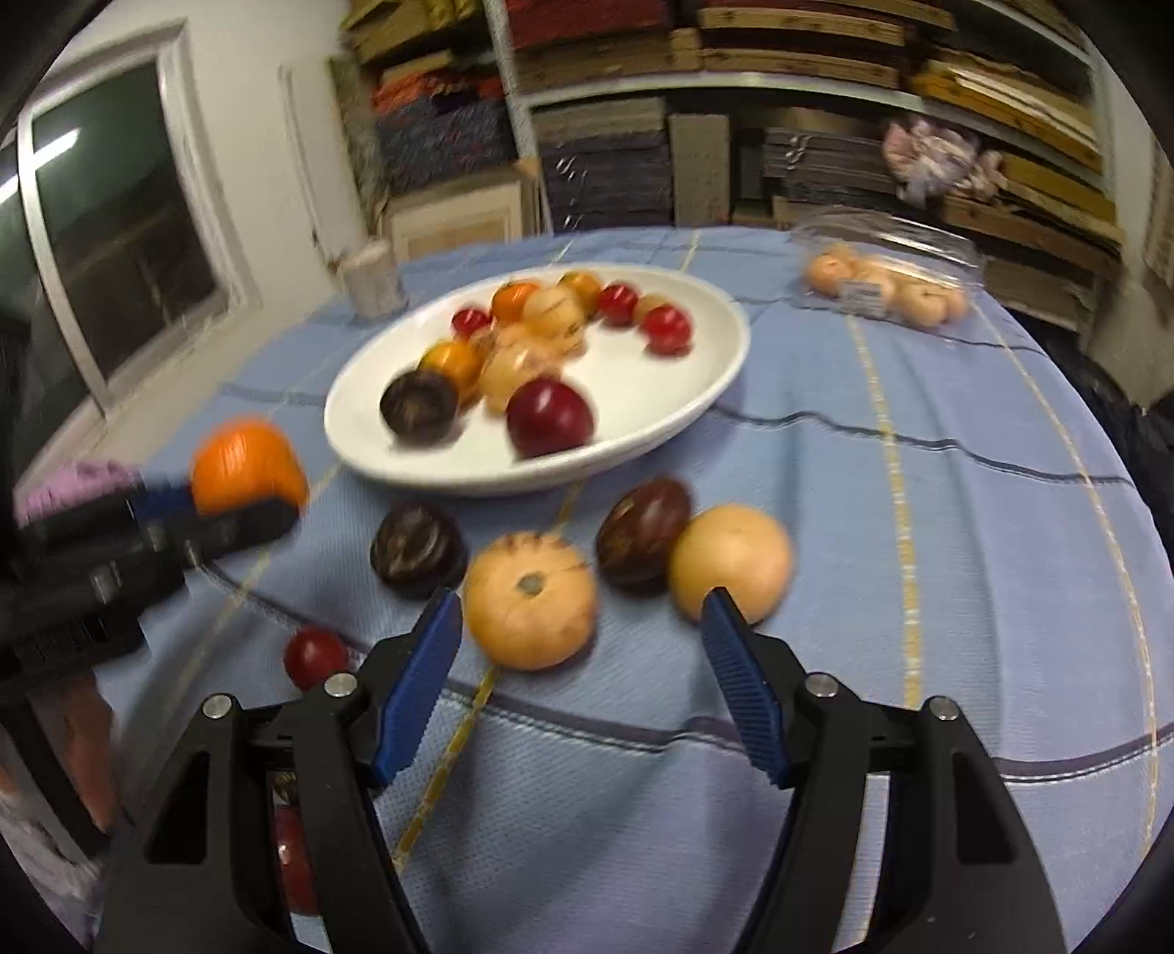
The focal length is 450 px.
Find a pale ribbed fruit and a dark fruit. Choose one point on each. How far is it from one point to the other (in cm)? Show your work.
Pale ribbed fruit: at (533, 602), depth ≈ 13.5 cm
Dark fruit: at (643, 533), depth ≈ 14.5 cm
Gap in the image plane ≈ 4.0 cm
Depth gap = 14.5 - 13.5 = 1.0 cm
Straight-line distance = √(gap in the image plane² + depth gap²) = √(4.0² + 1.0²) = 4.1 cm
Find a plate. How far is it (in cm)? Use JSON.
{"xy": [353, 434], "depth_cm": 23.2}
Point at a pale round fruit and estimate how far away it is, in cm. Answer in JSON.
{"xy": [731, 562], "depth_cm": 13.5}
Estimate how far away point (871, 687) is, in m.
0.118
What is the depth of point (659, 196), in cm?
111.1
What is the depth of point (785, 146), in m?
0.861
